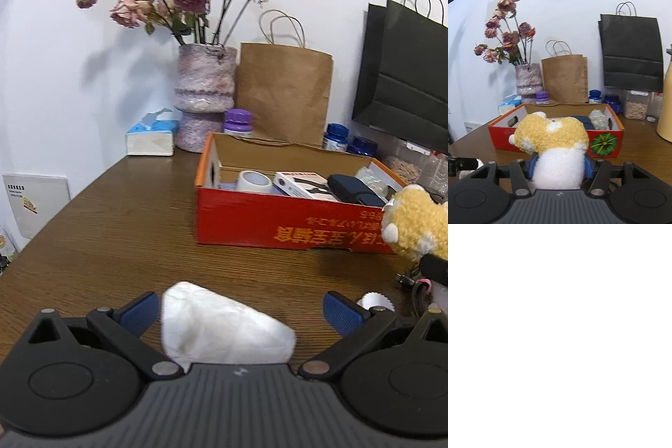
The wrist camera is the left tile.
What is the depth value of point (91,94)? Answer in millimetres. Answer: About 607 millimetres from the camera.
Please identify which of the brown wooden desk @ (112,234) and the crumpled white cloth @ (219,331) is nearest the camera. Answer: The crumpled white cloth, by the look of it.
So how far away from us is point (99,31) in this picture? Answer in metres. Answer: Roughly 0.500 metres.
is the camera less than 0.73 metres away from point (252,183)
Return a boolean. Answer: True
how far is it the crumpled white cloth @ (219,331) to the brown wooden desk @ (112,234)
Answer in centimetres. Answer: I get 18.4 centimetres.
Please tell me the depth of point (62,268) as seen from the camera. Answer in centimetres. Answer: Estimated at 23.7 centimetres.
